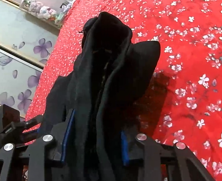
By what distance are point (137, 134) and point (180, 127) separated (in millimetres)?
48

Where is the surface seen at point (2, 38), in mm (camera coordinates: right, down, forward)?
(-1591, -739, 1366)

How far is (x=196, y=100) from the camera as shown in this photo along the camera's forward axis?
102 millimetres

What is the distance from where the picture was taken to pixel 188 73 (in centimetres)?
11.9

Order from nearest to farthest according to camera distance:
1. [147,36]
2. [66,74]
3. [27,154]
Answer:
[27,154]
[147,36]
[66,74]

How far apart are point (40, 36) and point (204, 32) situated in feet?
7.499

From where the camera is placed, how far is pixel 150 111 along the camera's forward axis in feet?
0.448

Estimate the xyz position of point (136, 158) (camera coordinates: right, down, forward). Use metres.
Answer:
(0.015, 0.038, 0.066)

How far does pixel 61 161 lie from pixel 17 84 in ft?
6.208

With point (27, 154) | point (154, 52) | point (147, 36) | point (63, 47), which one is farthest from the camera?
point (63, 47)

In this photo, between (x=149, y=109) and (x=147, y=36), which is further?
(x=147, y=36)

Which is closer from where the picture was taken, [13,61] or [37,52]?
[13,61]

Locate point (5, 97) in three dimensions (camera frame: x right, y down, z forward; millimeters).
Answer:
(-1354, 128, 1334)

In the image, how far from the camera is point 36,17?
1828 mm

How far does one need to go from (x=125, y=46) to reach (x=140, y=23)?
147 mm

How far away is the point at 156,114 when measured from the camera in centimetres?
13.0

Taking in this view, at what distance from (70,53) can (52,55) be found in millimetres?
388

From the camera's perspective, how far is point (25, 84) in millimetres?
1570

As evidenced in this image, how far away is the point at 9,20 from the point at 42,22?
61.7cm

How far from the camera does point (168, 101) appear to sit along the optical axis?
12.6 centimetres

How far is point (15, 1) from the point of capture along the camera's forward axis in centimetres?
149.5

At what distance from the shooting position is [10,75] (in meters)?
1.428

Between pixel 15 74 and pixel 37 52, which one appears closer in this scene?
pixel 15 74
